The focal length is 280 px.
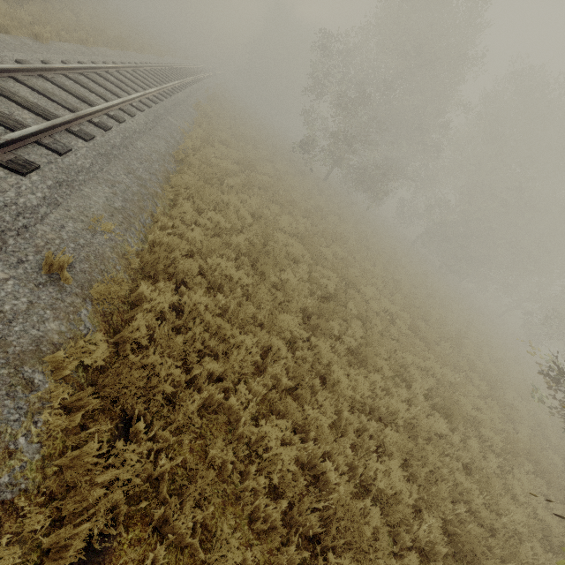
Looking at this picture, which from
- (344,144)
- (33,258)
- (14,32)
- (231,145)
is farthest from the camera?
(344,144)

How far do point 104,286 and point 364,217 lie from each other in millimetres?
26079

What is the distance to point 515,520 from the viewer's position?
573cm

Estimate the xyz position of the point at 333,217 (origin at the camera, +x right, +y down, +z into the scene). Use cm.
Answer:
(310, -397, 1727)

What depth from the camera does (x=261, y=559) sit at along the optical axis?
3.19m

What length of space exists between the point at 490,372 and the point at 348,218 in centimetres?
1329

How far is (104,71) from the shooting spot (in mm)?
11109

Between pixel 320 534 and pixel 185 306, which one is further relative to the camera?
pixel 185 306

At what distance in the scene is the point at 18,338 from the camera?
289cm

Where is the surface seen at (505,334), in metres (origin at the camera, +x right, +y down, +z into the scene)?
(20.86, 4.83, 26.44)

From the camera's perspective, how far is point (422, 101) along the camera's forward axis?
2436cm

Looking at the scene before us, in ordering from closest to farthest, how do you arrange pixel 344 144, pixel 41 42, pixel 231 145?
pixel 41 42
pixel 231 145
pixel 344 144

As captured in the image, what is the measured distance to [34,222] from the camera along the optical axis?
13.3 feet

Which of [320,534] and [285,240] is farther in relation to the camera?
[285,240]

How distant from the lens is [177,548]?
9.34ft

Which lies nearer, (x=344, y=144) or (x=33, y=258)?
(x=33, y=258)

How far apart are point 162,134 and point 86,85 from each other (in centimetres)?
239

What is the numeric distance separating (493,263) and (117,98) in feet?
113

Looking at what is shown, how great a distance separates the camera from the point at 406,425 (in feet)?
22.0

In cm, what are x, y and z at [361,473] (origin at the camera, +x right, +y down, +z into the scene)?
(132, 320, 473)

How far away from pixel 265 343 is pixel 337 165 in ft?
81.0
